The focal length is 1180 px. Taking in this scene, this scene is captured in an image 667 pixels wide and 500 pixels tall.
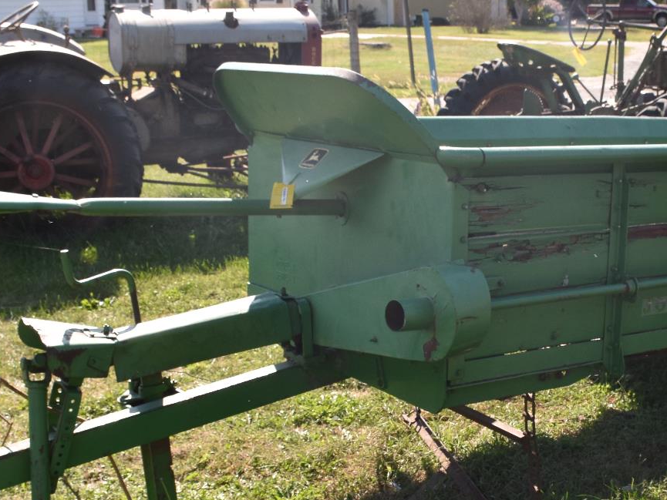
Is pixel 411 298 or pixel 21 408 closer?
pixel 411 298

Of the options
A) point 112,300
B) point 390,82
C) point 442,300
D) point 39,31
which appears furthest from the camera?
point 390,82

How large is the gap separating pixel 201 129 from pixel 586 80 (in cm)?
1315

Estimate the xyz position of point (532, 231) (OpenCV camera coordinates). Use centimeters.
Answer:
(59, -6, 346)

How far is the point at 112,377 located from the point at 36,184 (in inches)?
104

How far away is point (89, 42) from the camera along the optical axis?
34.6 metres

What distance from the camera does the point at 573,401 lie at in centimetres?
520

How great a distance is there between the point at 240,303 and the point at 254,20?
6460 millimetres

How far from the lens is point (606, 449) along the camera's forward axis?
182 inches

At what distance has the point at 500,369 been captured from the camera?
3550mm

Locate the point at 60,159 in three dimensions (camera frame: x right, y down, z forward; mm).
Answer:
(-1723, -572, 7960)

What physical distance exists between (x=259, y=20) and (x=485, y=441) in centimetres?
593

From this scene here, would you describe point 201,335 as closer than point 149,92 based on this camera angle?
Yes

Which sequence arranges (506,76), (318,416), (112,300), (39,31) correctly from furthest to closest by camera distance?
(39,31), (506,76), (112,300), (318,416)

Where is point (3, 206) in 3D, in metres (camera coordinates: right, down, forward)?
(-0.88, -0.11, 3.38)

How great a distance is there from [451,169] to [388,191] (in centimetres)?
33

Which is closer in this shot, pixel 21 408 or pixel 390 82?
pixel 21 408

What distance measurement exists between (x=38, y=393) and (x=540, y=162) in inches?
59.8

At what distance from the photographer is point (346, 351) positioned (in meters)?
3.86

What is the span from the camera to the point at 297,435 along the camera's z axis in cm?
492

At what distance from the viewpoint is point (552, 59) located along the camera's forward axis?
27.4 ft

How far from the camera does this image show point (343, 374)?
390 cm

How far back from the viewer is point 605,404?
5136mm
